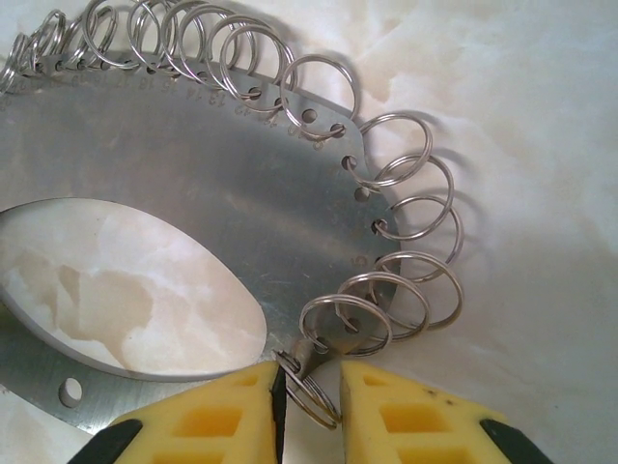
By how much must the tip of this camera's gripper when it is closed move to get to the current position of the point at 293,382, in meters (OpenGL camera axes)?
(-0.005, -0.004, -0.009)

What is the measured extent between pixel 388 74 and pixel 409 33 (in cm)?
1.3

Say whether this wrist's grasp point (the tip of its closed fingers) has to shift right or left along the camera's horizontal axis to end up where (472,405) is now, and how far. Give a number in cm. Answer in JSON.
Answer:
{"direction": "right", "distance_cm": 2.9}

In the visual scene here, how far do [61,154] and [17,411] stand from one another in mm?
88

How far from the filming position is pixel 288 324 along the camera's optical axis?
0.10 metres

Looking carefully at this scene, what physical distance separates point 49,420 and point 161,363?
0.05 metres

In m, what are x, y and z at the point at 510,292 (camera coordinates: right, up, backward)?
(0.049, -0.014, -0.092)

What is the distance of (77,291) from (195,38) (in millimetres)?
92

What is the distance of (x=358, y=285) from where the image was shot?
9.9cm

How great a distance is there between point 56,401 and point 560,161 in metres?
0.16

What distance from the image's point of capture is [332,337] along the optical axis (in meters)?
0.10

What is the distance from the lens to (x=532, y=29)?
98 mm

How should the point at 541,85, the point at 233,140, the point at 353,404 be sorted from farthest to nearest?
the point at 233,140
the point at 541,85
the point at 353,404

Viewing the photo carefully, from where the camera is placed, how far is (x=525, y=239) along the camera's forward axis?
0.303 ft

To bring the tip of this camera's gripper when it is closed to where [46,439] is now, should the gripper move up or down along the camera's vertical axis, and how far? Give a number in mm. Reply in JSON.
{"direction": "down", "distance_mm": 30}

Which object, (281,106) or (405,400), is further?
(281,106)

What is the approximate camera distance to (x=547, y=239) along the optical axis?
3.59 inches

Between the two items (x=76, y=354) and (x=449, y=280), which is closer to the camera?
(x=449, y=280)

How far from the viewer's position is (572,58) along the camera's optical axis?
9.5 centimetres

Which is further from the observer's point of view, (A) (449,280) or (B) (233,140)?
(B) (233,140)

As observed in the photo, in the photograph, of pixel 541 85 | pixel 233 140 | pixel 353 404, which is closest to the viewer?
pixel 353 404

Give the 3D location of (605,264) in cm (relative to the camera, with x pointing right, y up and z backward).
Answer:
(6.9, -0.7, -8.7)

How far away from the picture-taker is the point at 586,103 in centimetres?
9.2

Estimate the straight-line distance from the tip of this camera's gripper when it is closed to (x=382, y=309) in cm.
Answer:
2.5

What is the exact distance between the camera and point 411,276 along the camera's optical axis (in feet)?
0.32

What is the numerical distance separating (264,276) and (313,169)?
0.110ft

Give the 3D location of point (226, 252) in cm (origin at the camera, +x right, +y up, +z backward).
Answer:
(-2.4, -0.5, -11.2)
